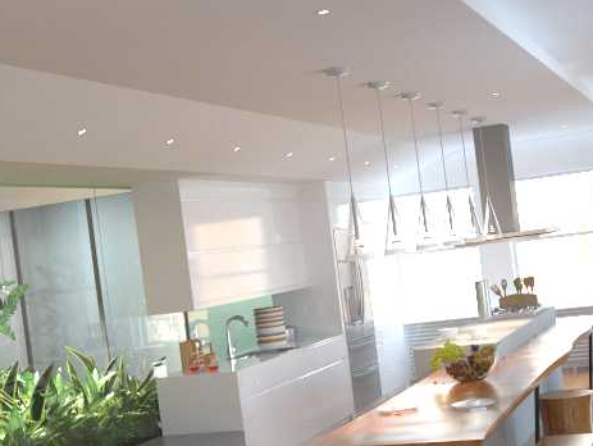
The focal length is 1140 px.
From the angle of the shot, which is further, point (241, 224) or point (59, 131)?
point (241, 224)

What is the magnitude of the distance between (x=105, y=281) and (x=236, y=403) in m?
1.31

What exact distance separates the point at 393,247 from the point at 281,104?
1198 millimetres

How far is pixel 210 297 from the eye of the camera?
28.5ft

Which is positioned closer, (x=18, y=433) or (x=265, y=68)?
(x=265, y=68)

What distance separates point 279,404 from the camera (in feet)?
29.5

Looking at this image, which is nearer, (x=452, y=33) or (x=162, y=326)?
(x=452, y=33)

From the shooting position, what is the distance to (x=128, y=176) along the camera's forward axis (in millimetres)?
7688

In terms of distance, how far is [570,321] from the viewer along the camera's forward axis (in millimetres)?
10259

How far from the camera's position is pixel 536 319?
9.52 m

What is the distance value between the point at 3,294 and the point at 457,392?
280 centimetres

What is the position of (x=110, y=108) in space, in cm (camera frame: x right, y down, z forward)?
(-95, -58, 585)

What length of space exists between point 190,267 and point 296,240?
90.2 inches

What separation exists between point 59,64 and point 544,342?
503 cm

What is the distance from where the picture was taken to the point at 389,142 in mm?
10323

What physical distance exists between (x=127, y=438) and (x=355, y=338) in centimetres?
338

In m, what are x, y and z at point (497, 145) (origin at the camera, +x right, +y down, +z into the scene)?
(1.77, -0.68, 10.03)

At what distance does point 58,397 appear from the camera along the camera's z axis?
7309 mm

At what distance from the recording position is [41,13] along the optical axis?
12.8ft

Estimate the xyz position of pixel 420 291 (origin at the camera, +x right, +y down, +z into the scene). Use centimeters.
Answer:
(144, 80, 1313)

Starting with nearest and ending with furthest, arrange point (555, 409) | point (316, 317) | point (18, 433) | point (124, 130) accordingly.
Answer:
point (124, 130), point (18, 433), point (555, 409), point (316, 317)

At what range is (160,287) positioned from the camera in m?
8.50

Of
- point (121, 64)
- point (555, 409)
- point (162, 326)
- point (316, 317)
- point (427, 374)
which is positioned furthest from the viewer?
point (316, 317)
